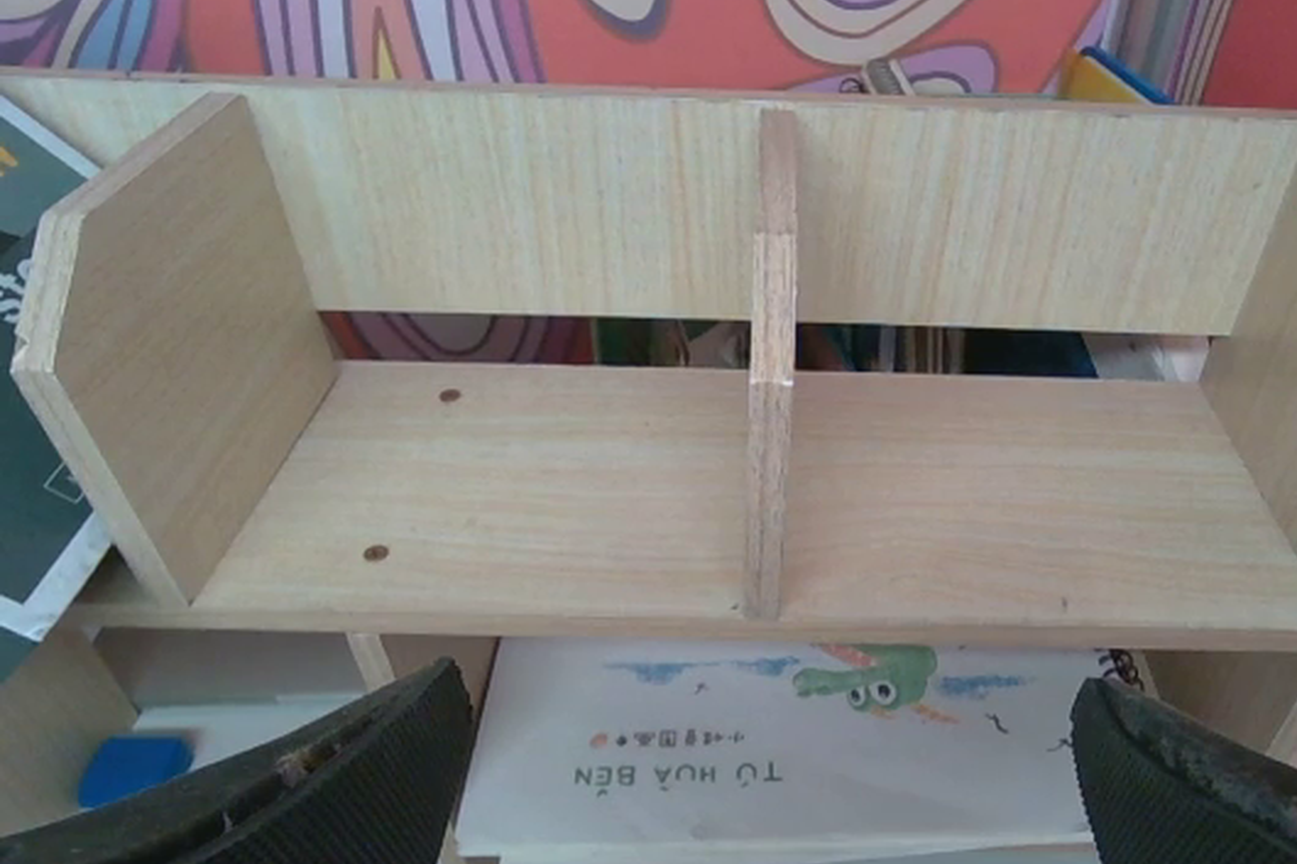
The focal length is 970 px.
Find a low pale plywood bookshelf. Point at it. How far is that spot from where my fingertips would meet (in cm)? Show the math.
Where the fingertips would meet: at (770, 691), depth ≈ 14.9 cm
Low pale plywood bookshelf: at (1227, 525), depth ≈ 34.5 cm
Ahead = object depth - fingertip depth = 34.5 - 14.9 = 19.6 cm
Right of the fingertips ≈ 16.1 cm
Down from the fingertips ≈ -3.6 cm
Distance = sqrt(ahead^2 + right^2 + down^2) = sqrt(19.6^2 + 16.1^2 + (-3.6)^2) = 25.6 cm
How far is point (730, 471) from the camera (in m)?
0.36
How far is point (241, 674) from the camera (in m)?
0.59
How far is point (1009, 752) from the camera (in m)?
0.41
